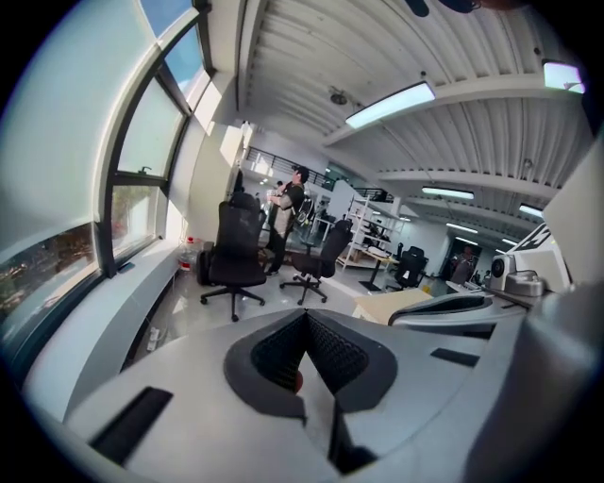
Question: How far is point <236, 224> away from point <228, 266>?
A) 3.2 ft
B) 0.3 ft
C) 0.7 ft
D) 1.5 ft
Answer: D) 1.5 ft

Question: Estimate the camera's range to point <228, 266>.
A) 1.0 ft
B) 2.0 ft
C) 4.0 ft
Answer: C) 4.0 ft

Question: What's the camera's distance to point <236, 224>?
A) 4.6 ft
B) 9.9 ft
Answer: A) 4.6 ft

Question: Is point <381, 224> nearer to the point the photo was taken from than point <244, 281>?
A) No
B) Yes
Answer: A) No

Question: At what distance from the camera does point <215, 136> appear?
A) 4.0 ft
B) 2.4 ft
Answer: A) 4.0 ft

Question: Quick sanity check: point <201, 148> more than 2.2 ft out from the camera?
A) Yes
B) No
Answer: A) Yes

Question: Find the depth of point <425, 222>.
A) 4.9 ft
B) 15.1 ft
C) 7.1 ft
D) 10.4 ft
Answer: B) 15.1 ft

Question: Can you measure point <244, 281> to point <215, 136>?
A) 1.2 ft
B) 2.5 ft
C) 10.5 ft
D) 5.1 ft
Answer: D) 5.1 ft

